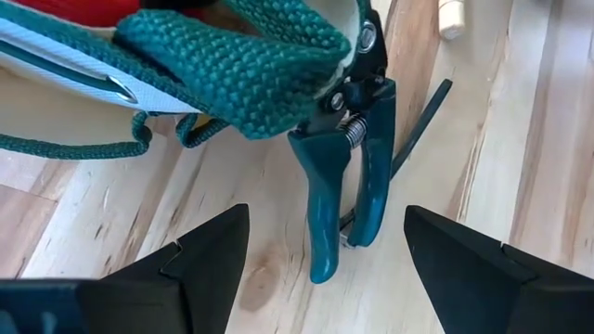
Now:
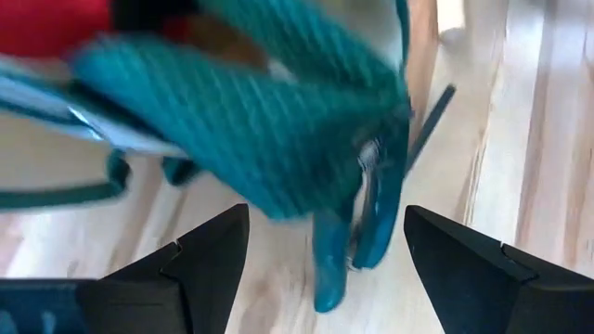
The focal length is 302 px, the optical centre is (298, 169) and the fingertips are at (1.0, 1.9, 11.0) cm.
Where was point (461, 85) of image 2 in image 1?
[459, 80]
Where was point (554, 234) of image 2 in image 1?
[552, 230]
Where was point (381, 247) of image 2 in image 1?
[375, 226]
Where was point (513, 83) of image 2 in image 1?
[514, 79]
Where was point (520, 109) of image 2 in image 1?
[520, 105]
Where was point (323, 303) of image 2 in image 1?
[318, 274]
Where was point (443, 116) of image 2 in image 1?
[440, 109]
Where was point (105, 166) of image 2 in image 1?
[130, 128]
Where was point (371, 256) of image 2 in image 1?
[365, 235]
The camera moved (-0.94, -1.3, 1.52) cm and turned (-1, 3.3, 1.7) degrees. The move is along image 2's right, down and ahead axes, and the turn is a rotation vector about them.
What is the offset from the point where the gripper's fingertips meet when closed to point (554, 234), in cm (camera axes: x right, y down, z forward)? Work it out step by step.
In image 1: (552, 230)
Lens distortion: small
Without the rotation = (552, 230) rotated by (1, -3.3, -1.7) degrees = (524, 215)
Shift in x = 524 − 554 = -30 px
Pixels from centre = 524 − 298 = 226 px
Depth = (focal length × move right − pixels from centre × move ahead) ÷ shift = (302 × (-0.94) − 226 × 1.52) ÷ (-30) = (-283.88 − 343.52) ÷ (-30) = -627.4 ÷ (-30) = 20.9 cm
Right of the camera ≈ 18.0 cm
Down from the camera ≈ 4.5 cm
From the fingertips = (right, down, depth) − fingertips = (18.0, 4.5, 20.9) − (1.0, 1.9, 11.0) = (17.0, 2.6, 9.9) cm
Is that point where the fingertips would close? no
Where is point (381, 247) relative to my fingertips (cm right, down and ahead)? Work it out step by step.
In image 1: (375, 226)
Lens distortion: small
Without the rotation = (375, 226) rotated by (1, -3.3, -1.7) degrees = (358, 218)
Shift in y = 218 − 247 = -29 px
Pixels from centre = 218 − 169 = 49 px
Depth = (focal length × move down − pixels from centre × move ahead) ÷ shift = (302 × (-1.3) − 49 × 1.52) ÷ (-29) = (-392.6 − 74.48) ÷ (-29) = -467.08 ÷ (-29) = 16.1 cm
Right of the camera = (x − centre x) × depth ÷ focal length = (381 − 298) × 16.1 ÷ 302 = 4.4 cm
Down from the camera = (y − centre y) × depth ÷ focal length = (247 − 169) × 16.1 ÷ 302 = 4.2 cm
From the fingertips = (right, down, depth) − fingertips = (4.4, 4.2, 16.1) − (1.0, 1.9, 11.0) = (3.4, 2.3, 5.1) cm
Is that point where the fingertips would close? no
